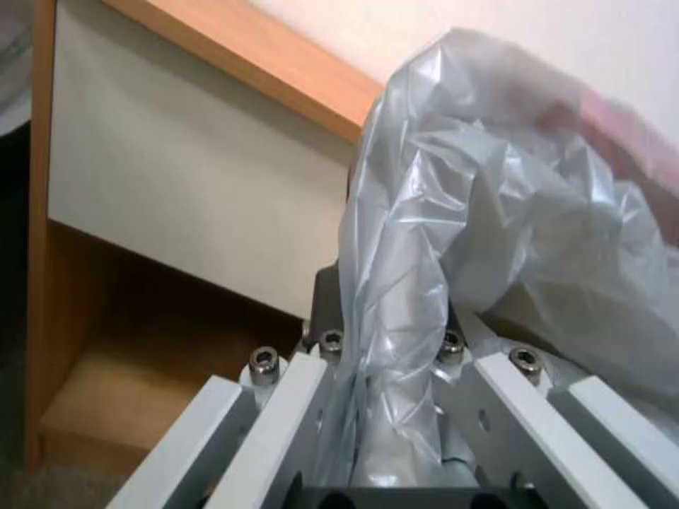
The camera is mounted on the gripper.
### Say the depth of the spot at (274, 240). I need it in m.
0.307 m.

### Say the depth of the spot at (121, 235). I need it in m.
0.291 m.

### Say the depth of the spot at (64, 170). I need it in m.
0.265 m.

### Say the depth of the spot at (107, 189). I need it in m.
0.273 m.

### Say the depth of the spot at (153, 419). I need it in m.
0.436 m.

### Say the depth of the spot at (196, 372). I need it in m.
0.508 m.

